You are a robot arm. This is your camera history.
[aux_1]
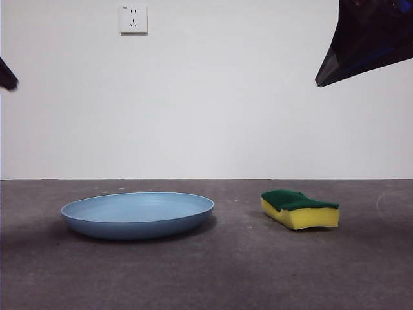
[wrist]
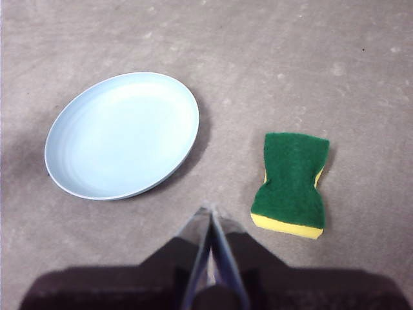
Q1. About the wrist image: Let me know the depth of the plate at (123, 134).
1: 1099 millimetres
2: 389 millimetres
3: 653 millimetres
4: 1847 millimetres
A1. 2

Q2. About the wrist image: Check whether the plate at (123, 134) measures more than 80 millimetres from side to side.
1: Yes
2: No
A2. 1

